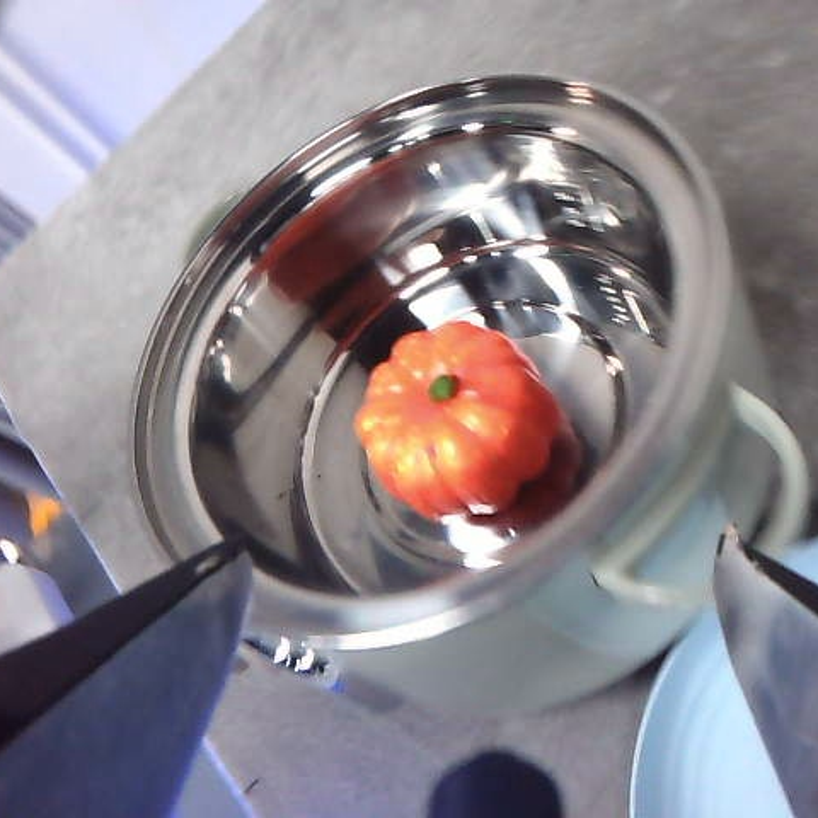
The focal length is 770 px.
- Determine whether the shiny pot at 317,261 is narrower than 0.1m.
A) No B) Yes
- A) No
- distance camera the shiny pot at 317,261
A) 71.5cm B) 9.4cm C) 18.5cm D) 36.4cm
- D) 36.4cm
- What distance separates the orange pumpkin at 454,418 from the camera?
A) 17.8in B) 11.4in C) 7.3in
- B) 11.4in
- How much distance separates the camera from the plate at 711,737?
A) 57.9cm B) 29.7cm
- B) 29.7cm
